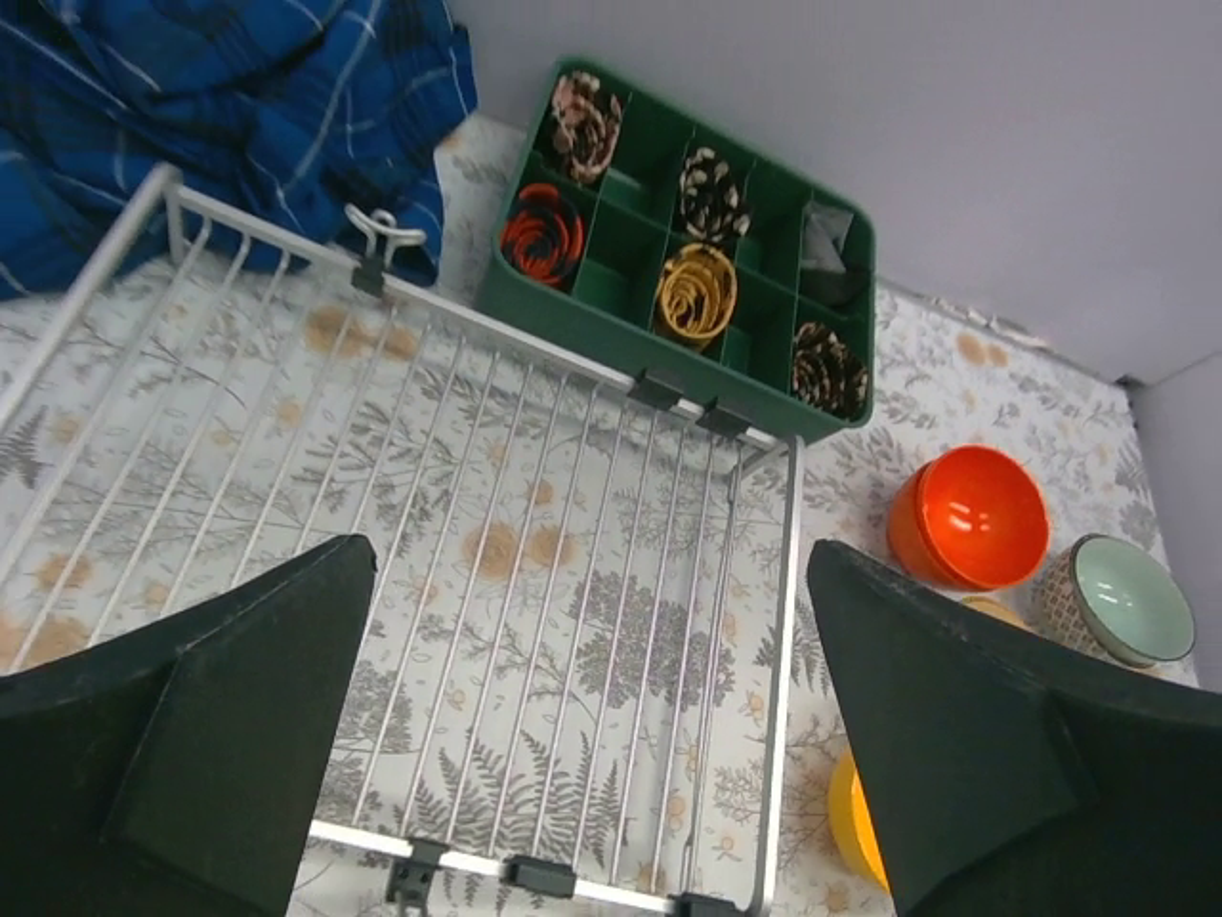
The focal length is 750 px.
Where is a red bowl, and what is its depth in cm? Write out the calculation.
Position in the image: (986, 530)
Opposite edges: (959, 447), (1006, 586)
Span in the image = sqrt((1006 - 959)^2 + (586 - 447)^2) = 147 px
True span ≈ 11.3 cm
Distance = focal length * true span / span in the image = 750 * 11.3 / 147 = 57.7 cm
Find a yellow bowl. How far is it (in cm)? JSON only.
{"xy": [846, 797], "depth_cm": 46.9}
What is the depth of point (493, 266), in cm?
48.4
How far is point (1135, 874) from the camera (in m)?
0.062
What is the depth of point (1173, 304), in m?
0.790
